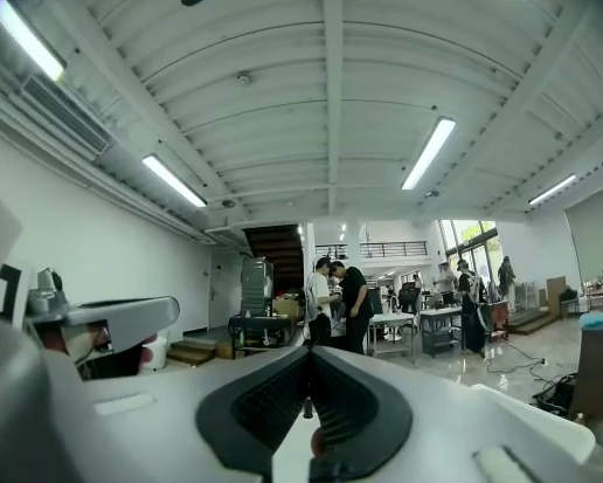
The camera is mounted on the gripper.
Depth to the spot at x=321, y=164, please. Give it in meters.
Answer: 2.276 meters
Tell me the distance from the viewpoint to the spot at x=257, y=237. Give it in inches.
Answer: 157.1 inches
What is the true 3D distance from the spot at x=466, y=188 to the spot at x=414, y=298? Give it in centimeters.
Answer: 234.1 centimeters
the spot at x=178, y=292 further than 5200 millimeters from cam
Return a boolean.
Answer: false
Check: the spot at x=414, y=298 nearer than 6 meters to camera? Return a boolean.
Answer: true
